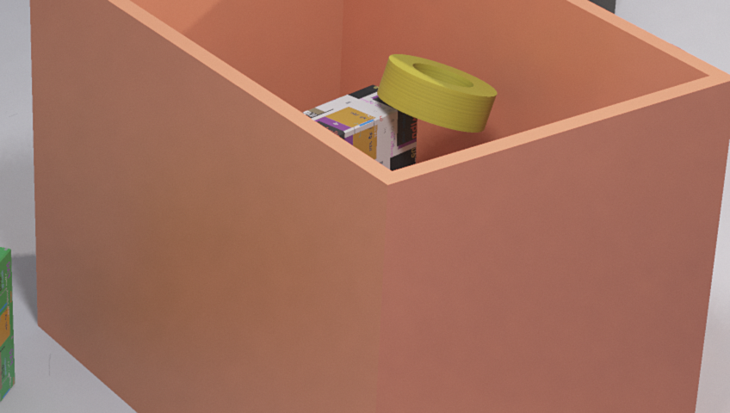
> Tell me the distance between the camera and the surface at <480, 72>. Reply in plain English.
Looks like 4 ft.
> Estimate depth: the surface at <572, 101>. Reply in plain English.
4 ft, roughly.
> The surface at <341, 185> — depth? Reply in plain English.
3 ft.
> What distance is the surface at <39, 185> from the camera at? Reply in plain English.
Looks like 4 ft.
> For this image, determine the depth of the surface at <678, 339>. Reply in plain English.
4 ft, roughly.
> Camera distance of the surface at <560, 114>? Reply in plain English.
Roughly 4 ft.
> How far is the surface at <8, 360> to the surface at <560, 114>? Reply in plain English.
I get 1 ft.
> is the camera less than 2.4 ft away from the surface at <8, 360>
no
